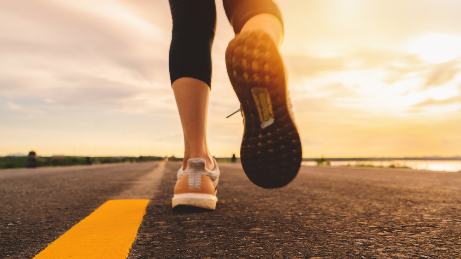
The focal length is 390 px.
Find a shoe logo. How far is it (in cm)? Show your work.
Position in the image: (263, 105)
Opposite edges: (258, 86), (268, 125)
Size in the image = √((268 - 258)² + (125 - 86)²) = 40 px
Real size ≈ 6.2 cm
Depth = focal length · real size / size in the image = 390 · 6.2 / 40 = 60.5 cm
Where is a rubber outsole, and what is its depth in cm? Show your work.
Position in the image: (264, 110)
Opposite edges: (249, 32), (278, 186)
Size in the image = √((278 - 249)² + (186 - 32)²) = 157 px
Real size ≈ 24.2 cm
Depth = focal length · real size / size in the image = 390 · 24.2 / 157 = 60.1 cm
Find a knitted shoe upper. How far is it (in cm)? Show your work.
Position in the image: (198, 172)
Opposite edges: (177, 172), (219, 173)
Size in the image = √((219 - 177)² + (173 - 172)²) = 42 px
Real size ≈ 8.3 cm
Depth = focal length · real size / size in the image = 390 · 8.3 / 42 = 77.1 cm
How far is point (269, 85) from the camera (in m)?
0.602
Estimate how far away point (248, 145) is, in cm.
61.6
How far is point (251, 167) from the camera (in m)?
0.614
